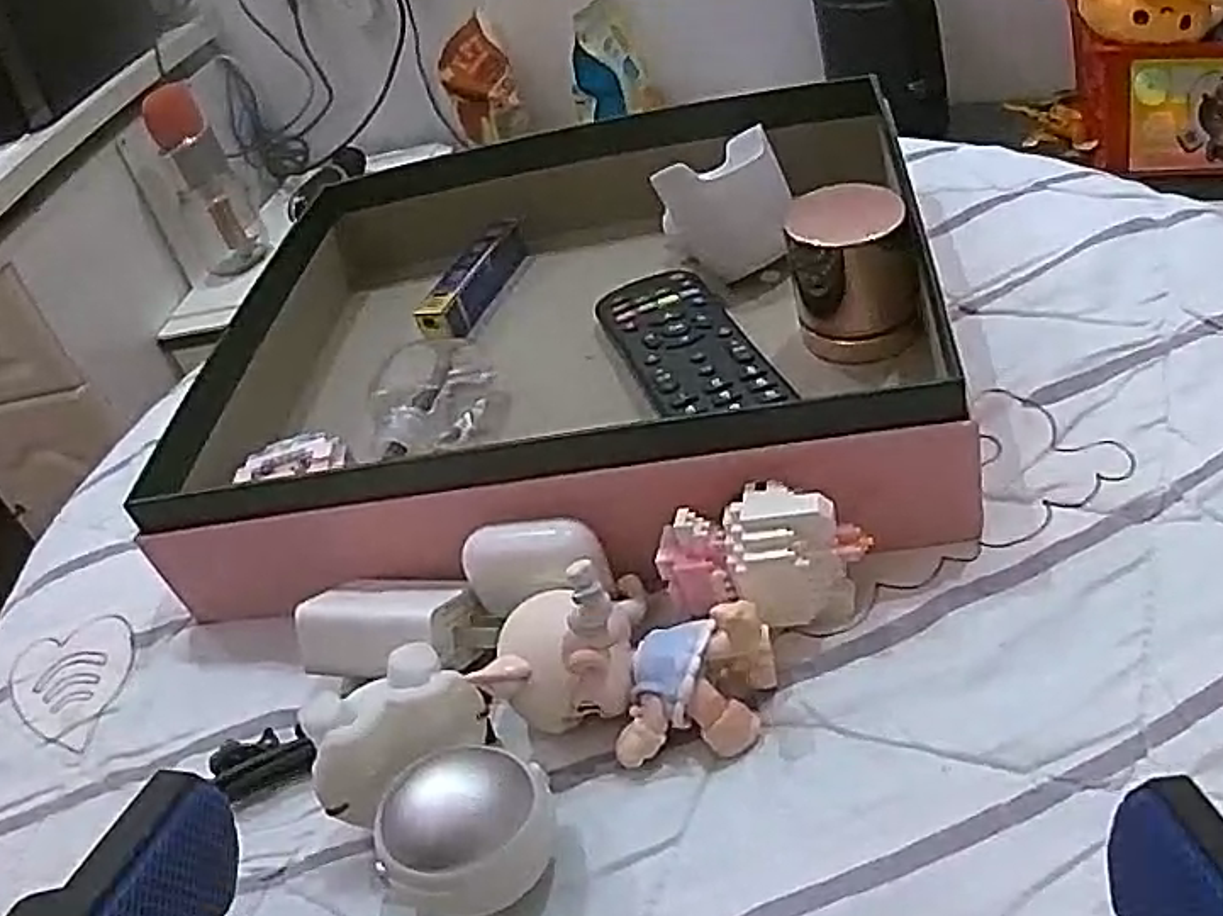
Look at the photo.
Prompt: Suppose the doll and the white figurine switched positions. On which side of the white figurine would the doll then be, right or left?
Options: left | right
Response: left

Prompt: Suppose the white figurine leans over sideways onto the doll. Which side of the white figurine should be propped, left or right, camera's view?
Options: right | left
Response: right

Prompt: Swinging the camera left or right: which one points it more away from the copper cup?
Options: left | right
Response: left

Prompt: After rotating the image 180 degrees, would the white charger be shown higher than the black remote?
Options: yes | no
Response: yes

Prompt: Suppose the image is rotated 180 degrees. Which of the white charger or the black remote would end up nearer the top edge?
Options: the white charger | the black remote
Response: the white charger

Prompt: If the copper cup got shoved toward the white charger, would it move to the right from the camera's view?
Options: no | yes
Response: no

